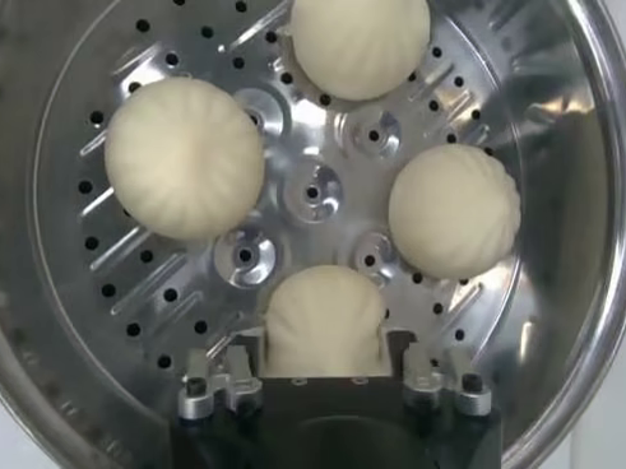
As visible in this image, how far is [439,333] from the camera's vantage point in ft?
0.84

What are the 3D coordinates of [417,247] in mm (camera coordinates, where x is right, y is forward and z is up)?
(55, 222, -7)

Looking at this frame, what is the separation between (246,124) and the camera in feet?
0.64

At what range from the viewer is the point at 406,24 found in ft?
0.69

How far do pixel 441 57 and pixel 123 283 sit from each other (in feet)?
0.73

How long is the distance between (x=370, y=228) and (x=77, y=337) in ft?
0.54

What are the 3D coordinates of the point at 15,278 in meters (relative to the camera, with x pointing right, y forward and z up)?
(-0.123, 0.168, -0.018)

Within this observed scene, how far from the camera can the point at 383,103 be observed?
0.822ft

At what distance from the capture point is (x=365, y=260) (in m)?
0.24

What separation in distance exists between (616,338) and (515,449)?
0.221 ft

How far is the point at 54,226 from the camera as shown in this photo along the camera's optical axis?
0.652ft

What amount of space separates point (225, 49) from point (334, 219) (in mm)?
112

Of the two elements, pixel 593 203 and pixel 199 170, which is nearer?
pixel 199 170

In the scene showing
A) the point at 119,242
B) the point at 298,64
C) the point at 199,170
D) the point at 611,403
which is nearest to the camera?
the point at 199,170

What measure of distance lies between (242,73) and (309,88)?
38 mm

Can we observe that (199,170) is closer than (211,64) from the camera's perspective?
Yes

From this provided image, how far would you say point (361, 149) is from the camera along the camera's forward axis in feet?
0.81

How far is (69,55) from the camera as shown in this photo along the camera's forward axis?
20.5 centimetres

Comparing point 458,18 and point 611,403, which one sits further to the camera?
point 611,403

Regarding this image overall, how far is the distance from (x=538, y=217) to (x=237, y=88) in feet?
0.61

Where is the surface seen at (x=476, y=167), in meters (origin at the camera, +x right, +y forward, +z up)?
(0.082, 0.215, 0.034)

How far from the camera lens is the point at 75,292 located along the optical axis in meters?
0.20

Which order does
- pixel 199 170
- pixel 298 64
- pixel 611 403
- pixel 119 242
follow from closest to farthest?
1. pixel 199 170
2. pixel 119 242
3. pixel 298 64
4. pixel 611 403
